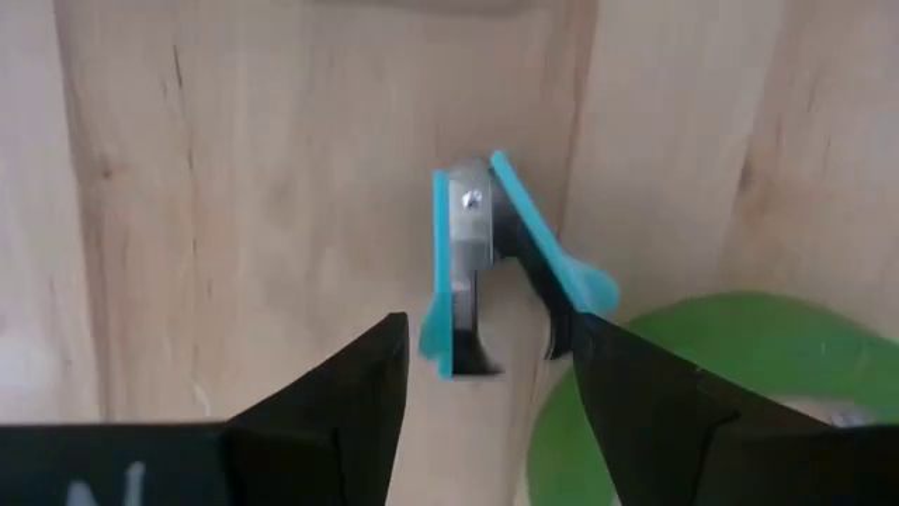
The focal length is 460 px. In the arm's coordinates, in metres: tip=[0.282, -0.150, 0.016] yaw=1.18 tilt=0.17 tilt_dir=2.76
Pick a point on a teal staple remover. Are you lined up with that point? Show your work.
Teal staple remover: at (492, 226)
Going straight down, the gripper lands at: (489, 311)
Error right in the picture ≈ -0.001 m
Error up in the picture ≈ 0.026 m
Picture right, in the arm's axes = (cos(yaw), sin(yaw)) = (cos(1.18), sin(1.18)) = (0.381, 0.925)
Picture up, in the arm's axes = (-sin(yaw), cos(yaw)) = (-0.925, 0.381)
Move = error right × picture right + error up × picture up = -0.001 × (0.381, 0.925) + 0.026 × (-0.925, 0.381) = (-0.024, 0.009) m
Target = tip + move = (0.282, -0.150) + (-0.024, 0.009) = (0.258, -0.141) m
Length of the move = √((-0.024)² + 0.009²) = 0.026 m
Lined up (within 0.02 m)? 0.026 ≥ 0.02, so no
